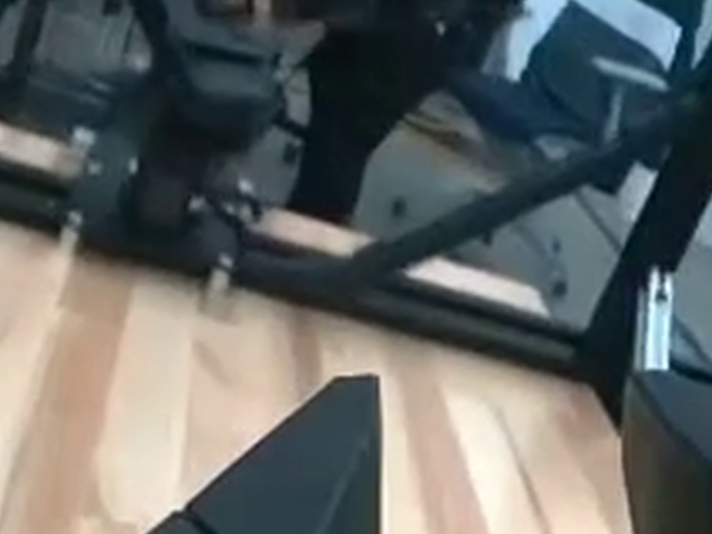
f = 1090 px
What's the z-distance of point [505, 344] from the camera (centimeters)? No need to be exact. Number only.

88

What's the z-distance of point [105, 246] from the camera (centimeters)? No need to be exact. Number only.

80

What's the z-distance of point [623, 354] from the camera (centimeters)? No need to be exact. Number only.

87

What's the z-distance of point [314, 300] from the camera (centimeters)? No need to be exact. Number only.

84

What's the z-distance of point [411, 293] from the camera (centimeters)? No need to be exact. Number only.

89

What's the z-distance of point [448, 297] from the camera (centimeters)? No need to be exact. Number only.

90

